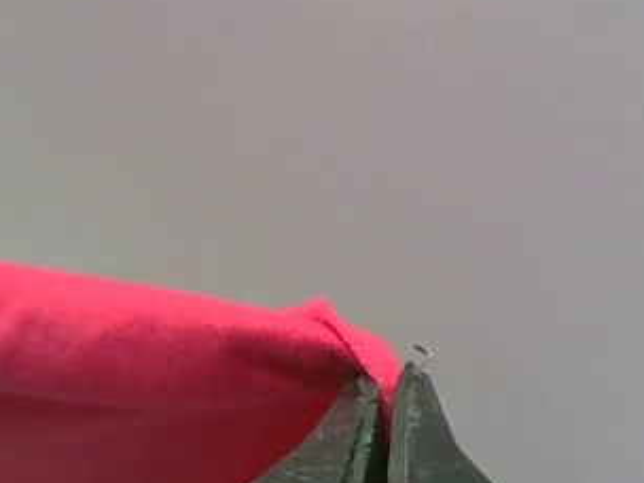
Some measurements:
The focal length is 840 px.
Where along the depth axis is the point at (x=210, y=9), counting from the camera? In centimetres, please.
69.6 cm

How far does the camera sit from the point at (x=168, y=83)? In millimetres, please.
745 mm

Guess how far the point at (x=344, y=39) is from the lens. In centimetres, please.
66.0 cm

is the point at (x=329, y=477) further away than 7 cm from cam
yes

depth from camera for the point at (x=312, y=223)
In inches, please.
29.5 in

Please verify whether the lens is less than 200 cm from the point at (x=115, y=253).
yes

